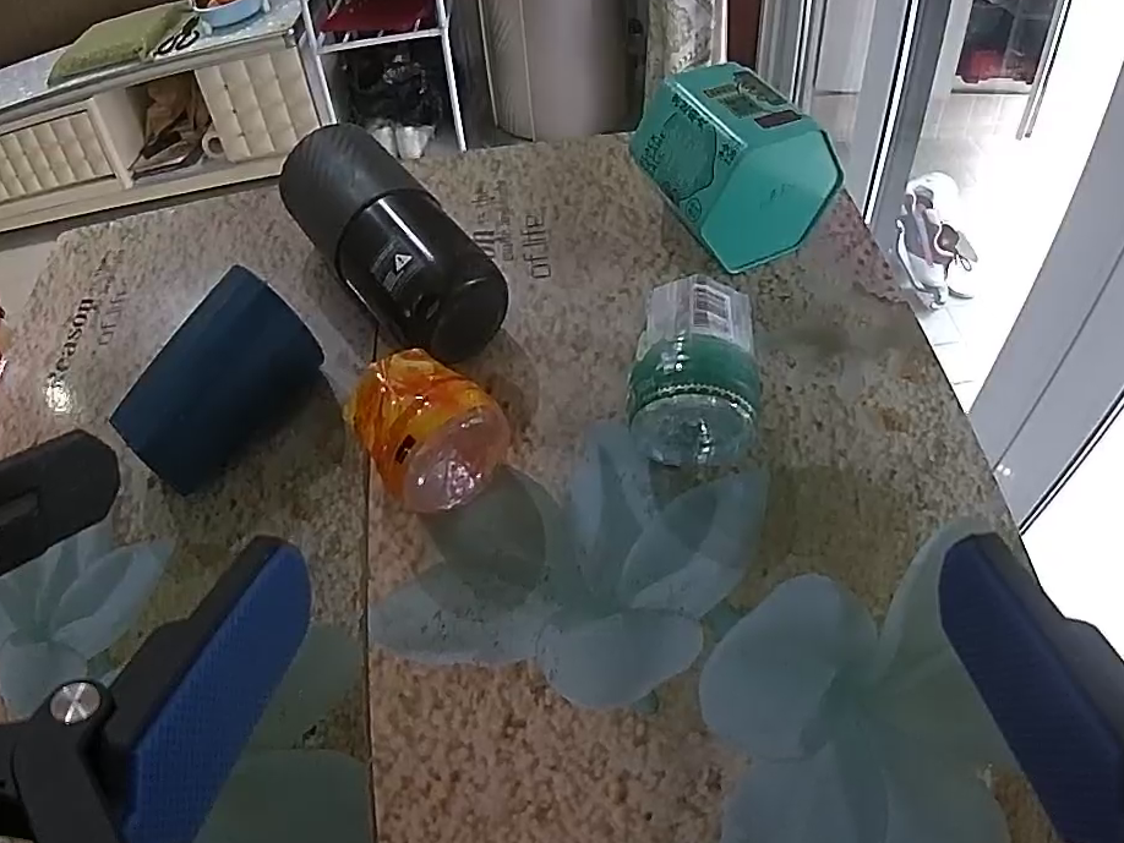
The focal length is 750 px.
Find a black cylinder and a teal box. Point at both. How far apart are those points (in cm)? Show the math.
Black cylinder: pixel (396, 256), depth ≈ 37.9 cm
Teal box: pixel (735, 186), depth ≈ 40.4 cm
Gap in the image plane ≈ 18.4 cm
Depth gap = 40.4 − 37.9 = 2.5 cm
Straight-line distance = √(gap in the image plane² + depth gap²) = √(18.4² + 2.5²) = 18.6 cm
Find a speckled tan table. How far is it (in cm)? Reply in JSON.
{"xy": [573, 837], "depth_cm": 25.1}
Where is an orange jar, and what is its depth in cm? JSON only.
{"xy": [432, 427], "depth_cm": 31.2}
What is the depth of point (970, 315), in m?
1.420
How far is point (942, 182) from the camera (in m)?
1.696
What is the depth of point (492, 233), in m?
0.490
